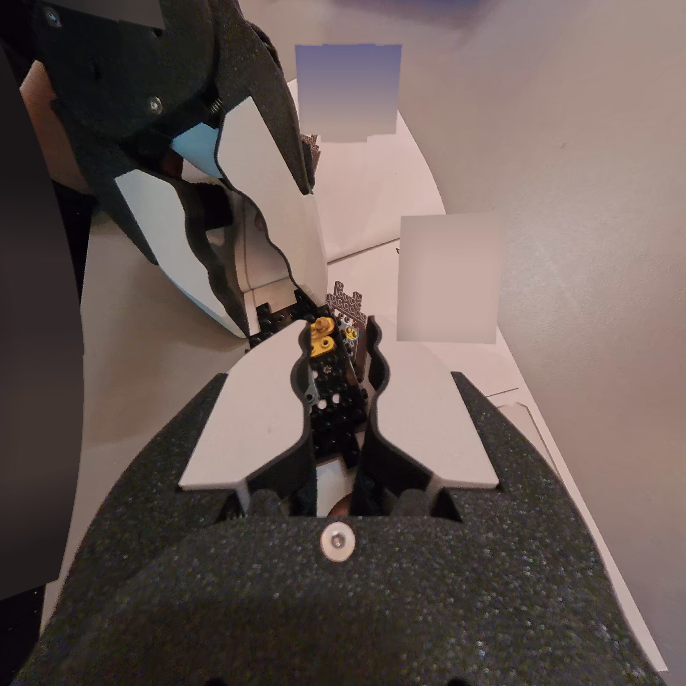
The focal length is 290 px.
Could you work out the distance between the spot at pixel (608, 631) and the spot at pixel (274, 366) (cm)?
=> It comes to 8.9cm.
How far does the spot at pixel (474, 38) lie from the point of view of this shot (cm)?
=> About 20.3cm from the camera.
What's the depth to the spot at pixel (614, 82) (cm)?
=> Close to 16.5cm.
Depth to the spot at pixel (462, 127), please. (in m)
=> It's 0.182m away.
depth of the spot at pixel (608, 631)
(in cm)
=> It's about 4.3cm away.
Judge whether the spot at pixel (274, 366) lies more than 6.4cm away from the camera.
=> Yes
